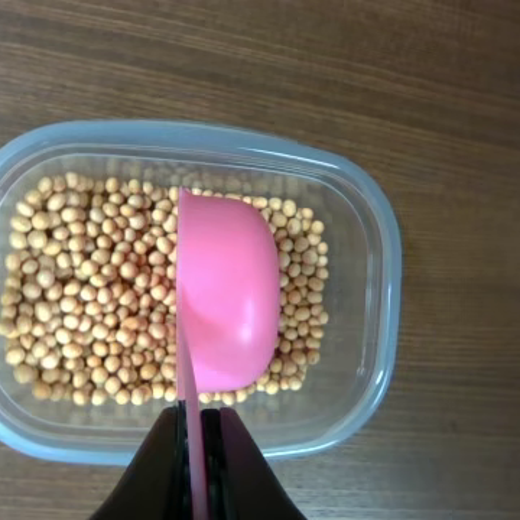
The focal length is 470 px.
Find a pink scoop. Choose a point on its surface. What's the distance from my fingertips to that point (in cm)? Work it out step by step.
Where the fingertips would meet: pixel (199, 431), depth ~ 9.5 cm
Pink scoop: pixel (226, 254), depth ~ 14.3 cm
Forward = object depth - fingertip depth = 14.3 - 9.5 = 4.8 cm
Right of the fingertips ~ 0.8 cm
Down from the fingertips ~ -3.6 cm
Straight-line distance = sqrt(forward**2 + right**2 + down**2) = sqrt(4.8**2 + 0.8**2 + (-3.6)**2) = 6.1 cm
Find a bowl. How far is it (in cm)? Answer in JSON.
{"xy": [194, 156], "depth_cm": 16.9}
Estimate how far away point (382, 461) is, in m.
0.26
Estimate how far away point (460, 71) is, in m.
0.27
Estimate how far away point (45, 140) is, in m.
0.15
